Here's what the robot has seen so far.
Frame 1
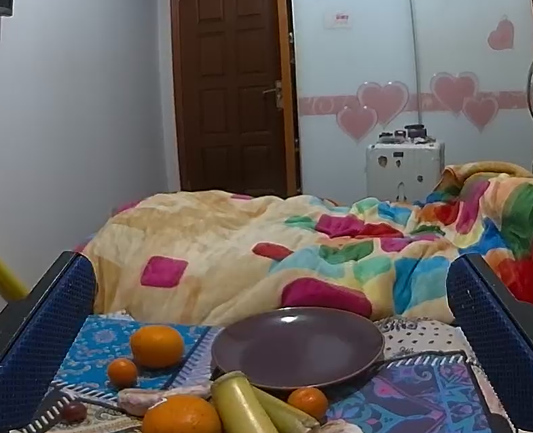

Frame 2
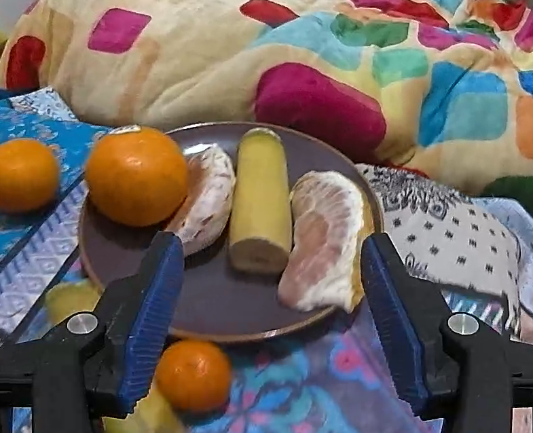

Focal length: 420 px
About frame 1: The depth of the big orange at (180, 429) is 0.3 metres.
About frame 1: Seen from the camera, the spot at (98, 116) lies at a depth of 2.2 metres.
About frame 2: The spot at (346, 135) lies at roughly 0.4 metres from the camera.
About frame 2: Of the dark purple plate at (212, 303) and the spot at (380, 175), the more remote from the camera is the spot at (380, 175).
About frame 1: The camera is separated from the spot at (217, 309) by 0.7 metres.
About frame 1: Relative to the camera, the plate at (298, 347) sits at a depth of 0.5 metres.
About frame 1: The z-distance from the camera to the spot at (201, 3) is 2.8 metres.
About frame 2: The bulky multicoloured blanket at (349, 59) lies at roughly 0.5 metres from the camera.
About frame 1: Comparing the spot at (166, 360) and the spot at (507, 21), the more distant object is the spot at (507, 21).
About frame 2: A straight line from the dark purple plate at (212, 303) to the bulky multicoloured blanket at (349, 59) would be 0.4 metres long.
